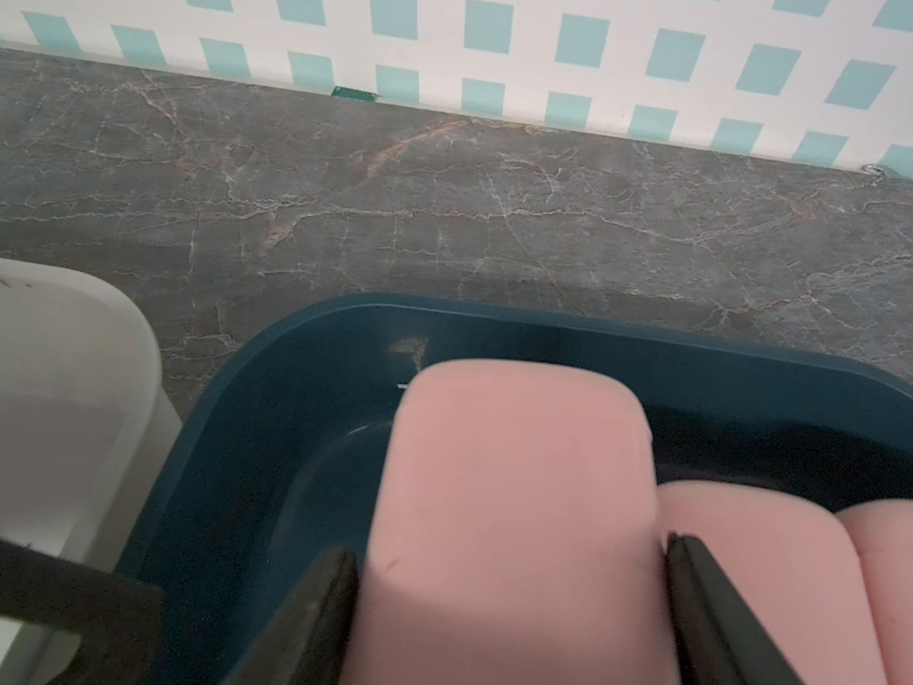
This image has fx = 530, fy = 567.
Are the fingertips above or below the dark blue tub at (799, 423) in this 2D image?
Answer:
Below
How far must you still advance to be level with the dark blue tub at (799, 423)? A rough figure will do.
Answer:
9 cm
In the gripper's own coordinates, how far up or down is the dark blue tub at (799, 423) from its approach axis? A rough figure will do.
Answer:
4 cm down
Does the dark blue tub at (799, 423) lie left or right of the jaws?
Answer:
Right
